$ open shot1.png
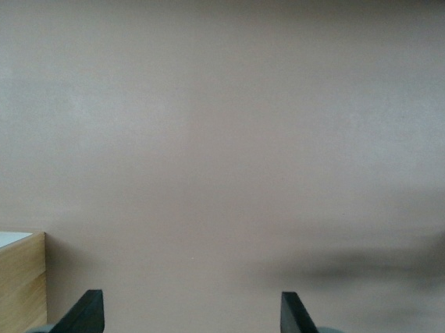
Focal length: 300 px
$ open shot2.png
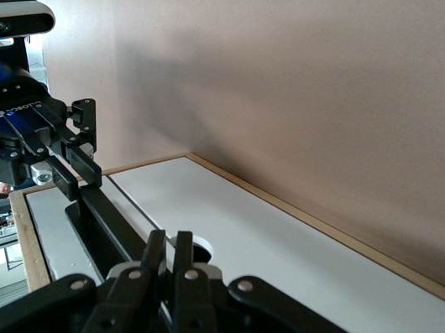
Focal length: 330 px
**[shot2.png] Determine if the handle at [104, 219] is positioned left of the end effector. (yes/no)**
Yes.

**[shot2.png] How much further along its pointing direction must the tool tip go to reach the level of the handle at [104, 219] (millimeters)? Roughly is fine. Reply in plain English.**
45 mm along the approach axis.

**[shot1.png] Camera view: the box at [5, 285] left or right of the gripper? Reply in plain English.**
I'm going with left.

